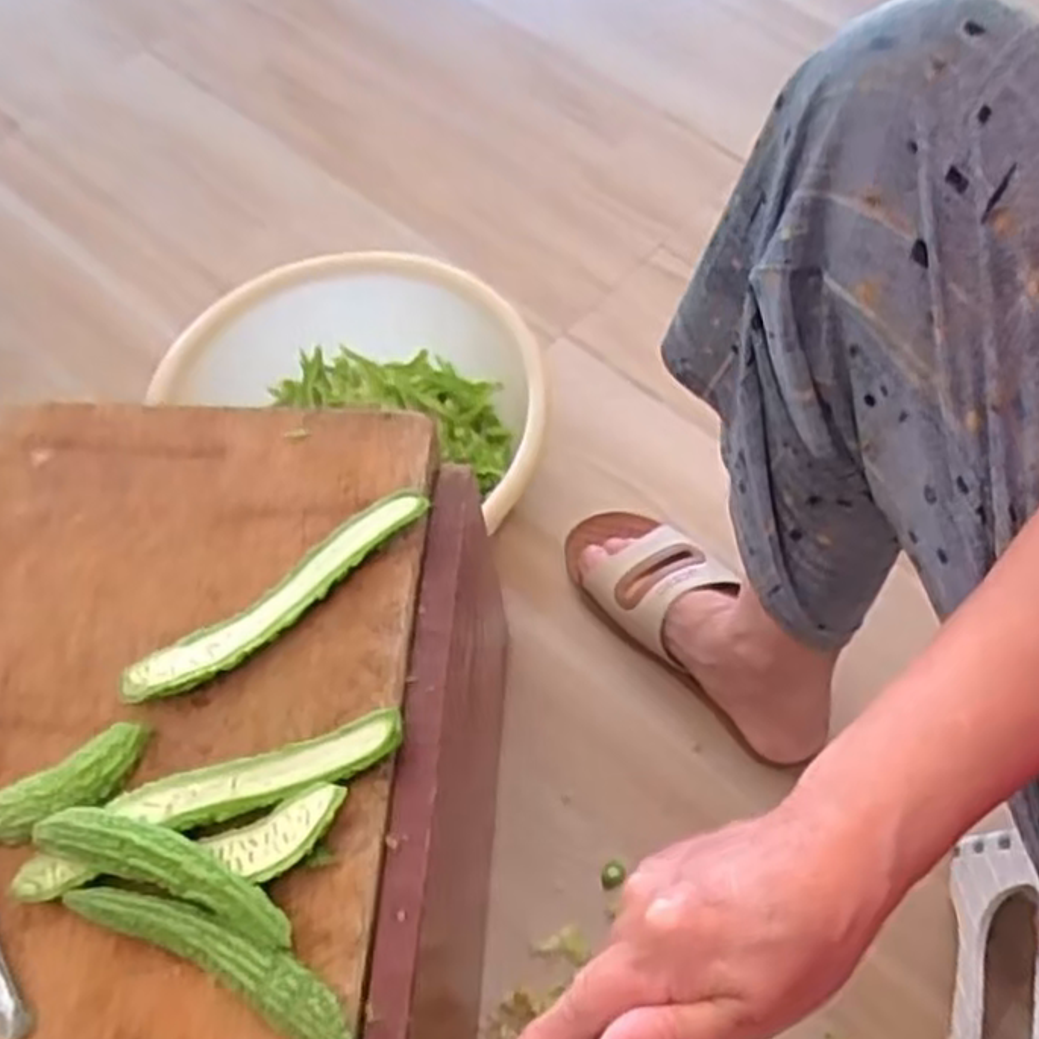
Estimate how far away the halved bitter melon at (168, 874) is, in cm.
48.1
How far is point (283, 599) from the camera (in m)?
0.540
